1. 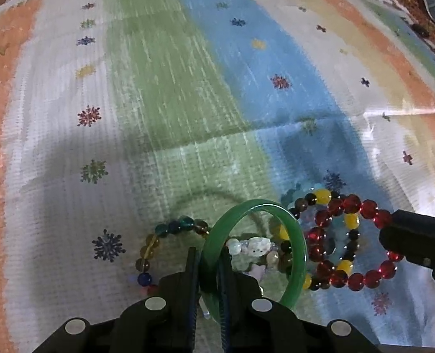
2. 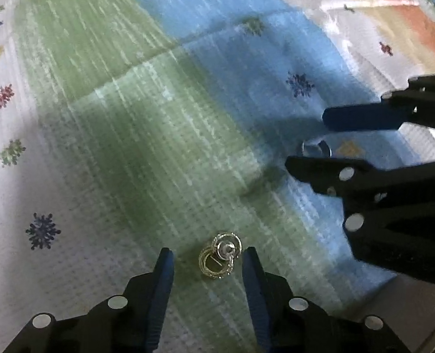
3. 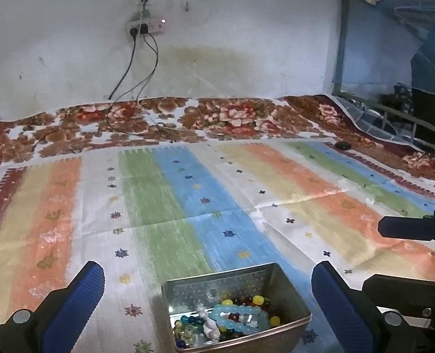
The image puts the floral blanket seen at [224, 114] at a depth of 44.8 inches.
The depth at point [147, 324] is 10.5 inches.
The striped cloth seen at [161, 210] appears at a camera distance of 19.7 inches.
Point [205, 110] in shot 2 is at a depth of 5.9 inches.
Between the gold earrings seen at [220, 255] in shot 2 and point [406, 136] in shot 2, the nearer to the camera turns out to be the gold earrings seen at [220, 255] in shot 2.
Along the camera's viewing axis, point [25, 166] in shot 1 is 6.7 inches out.
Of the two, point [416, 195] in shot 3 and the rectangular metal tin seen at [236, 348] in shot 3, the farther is point [416, 195] in shot 3.
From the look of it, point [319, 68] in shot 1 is 11.0 inches from the camera.
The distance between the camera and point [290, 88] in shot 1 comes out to 9.9 inches.
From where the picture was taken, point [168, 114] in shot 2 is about 5.8 inches away.
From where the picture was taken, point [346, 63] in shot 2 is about 7.0 inches away.
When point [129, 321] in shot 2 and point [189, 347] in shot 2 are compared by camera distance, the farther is point [189, 347] in shot 2.
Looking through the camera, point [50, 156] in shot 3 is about 27.9 inches away.
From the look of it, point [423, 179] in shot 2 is 2.7 inches from the camera.
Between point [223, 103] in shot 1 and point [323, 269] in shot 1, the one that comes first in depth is point [323, 269] in shot 1.
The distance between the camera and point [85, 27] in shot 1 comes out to 10.1 inches.
